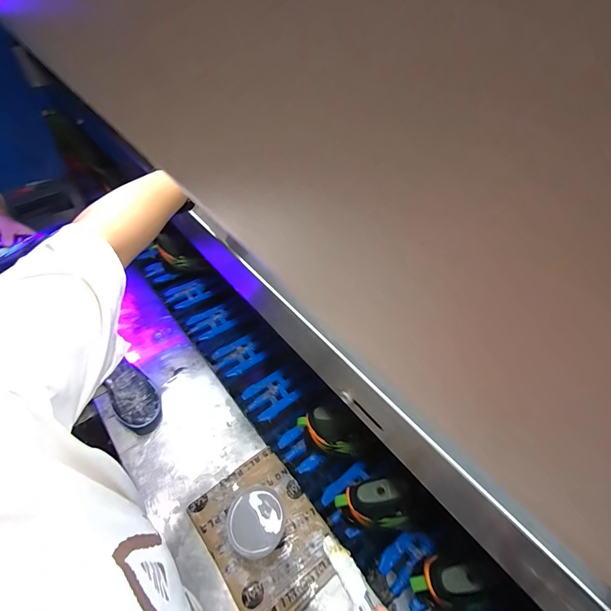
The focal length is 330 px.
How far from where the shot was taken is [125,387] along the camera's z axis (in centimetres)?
71.4

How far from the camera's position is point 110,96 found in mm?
1253

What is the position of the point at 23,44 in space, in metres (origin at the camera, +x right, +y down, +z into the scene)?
(-0.876, -0.811, 1.012)

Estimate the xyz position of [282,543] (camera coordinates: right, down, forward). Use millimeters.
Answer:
(-40, 406, 557)

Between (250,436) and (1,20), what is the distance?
136.4 centimetres

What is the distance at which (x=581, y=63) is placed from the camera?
0.346m

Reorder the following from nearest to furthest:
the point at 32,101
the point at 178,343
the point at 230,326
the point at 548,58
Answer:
the point at 548,58 → the point at 178,343 → the point at 230,326 → the point at 32,101

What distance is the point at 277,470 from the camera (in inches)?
24.83

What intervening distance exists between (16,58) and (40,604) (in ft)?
5.025

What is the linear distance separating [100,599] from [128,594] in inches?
0.70

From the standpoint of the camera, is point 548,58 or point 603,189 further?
point 603,189

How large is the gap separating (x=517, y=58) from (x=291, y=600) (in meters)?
0.779

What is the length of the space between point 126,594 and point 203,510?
0.404 meters

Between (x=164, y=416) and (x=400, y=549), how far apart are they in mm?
530

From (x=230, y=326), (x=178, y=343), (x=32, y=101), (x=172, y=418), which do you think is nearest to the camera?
(x=172, y=418)

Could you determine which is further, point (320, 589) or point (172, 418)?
point (172, 418)

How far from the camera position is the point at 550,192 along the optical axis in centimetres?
40.6

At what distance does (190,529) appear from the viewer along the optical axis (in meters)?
0.562

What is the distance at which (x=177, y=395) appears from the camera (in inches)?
28.86

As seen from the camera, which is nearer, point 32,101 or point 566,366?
point 566,366

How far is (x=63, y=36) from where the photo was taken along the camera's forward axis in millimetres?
1011

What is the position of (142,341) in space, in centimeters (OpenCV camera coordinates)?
(-41.0, 9.2, 82.1)

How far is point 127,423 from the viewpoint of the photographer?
0.667m
